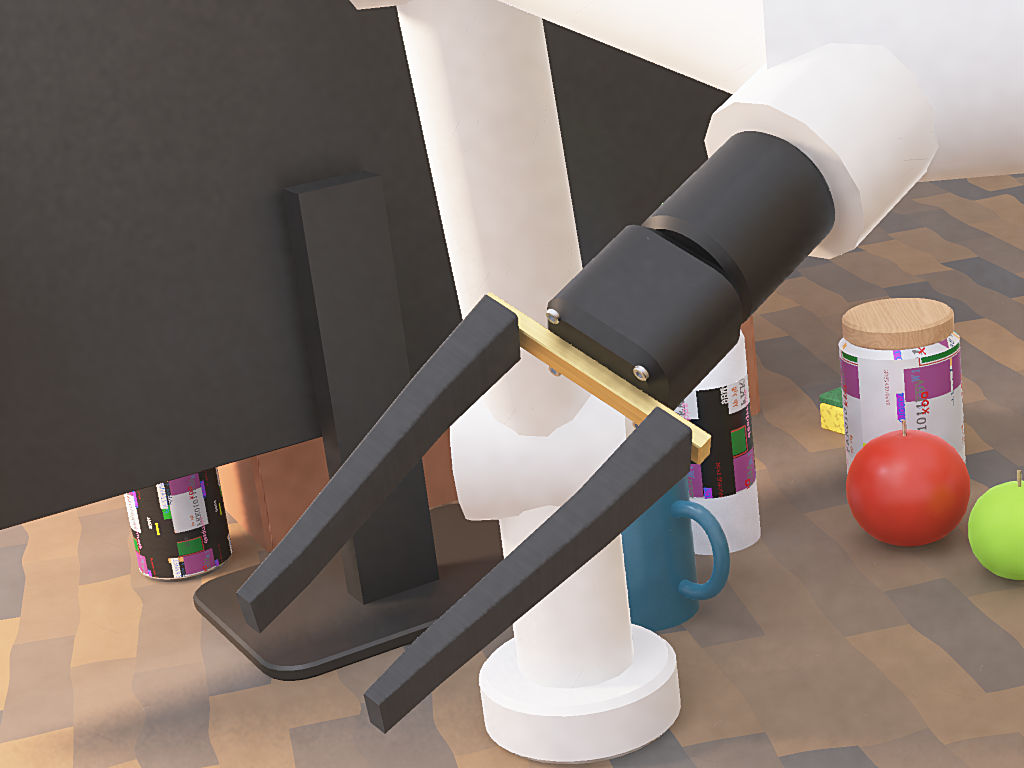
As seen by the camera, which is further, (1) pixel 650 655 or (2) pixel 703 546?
(2) pixel 703 546

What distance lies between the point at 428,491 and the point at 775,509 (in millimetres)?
255

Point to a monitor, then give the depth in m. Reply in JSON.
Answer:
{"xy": [264, 268], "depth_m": 1.136}

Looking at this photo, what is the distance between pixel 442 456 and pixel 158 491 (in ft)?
0.697

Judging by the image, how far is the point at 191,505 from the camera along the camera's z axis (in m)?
1.272

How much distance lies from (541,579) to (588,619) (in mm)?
462

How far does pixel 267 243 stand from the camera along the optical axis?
1.133 m

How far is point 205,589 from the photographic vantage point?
49.03 inches

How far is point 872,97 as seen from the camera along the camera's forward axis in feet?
1.958

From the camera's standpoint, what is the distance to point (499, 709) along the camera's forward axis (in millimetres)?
1000

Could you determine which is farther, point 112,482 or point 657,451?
point 112,482

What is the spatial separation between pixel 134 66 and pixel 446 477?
0.422m

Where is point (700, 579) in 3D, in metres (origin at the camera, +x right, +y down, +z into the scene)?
(0.121, 0.125, 1.191)

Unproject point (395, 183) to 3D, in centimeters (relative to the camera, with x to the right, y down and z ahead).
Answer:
(-7.3, -12.6, 116.6)

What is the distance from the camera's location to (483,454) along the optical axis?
37.45 inches

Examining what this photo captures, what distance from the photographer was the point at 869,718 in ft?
3.278

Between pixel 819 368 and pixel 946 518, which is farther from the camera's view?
pixel 819 368

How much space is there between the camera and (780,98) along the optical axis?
0.594 meters
